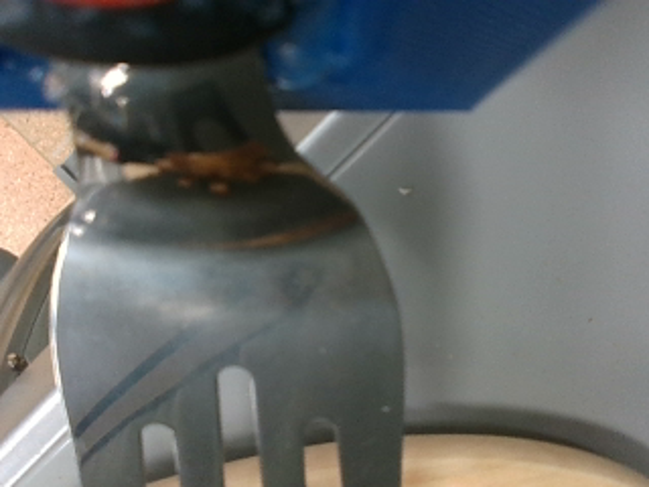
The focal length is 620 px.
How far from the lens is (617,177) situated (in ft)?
0.420

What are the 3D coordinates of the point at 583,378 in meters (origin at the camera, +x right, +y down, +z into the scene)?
(0.058, 0.032, 0.144)

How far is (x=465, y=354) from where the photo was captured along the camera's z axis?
14.2 centimetres

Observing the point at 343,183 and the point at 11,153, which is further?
the point at 11,153

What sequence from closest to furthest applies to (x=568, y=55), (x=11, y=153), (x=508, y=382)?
(x=568, y=55), (x=508, y=382), (x=11, y=153)

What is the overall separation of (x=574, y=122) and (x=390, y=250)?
4.5 cm

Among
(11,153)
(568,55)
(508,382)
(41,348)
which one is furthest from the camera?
(11,153)

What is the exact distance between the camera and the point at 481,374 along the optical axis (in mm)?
144

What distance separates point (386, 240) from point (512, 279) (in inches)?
1.15

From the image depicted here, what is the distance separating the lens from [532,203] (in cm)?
13.0

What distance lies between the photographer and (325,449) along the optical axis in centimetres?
13.5

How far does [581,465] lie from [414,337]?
44 millimetres

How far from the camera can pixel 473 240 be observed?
133 millimetres

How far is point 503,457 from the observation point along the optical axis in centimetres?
13.1

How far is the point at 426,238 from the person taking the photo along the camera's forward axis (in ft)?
0.434

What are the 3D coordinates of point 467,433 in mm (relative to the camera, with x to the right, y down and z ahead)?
(32, 46, 149)

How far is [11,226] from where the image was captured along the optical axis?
392mm

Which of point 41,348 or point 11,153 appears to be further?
point 11,153

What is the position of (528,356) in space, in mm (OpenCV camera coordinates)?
(44, 26, 142)

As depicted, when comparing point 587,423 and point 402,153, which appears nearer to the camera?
point 402,153

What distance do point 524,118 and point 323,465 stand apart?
0.083 meters

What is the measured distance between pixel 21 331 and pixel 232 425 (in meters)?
0.105

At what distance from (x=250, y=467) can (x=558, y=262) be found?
0.080m
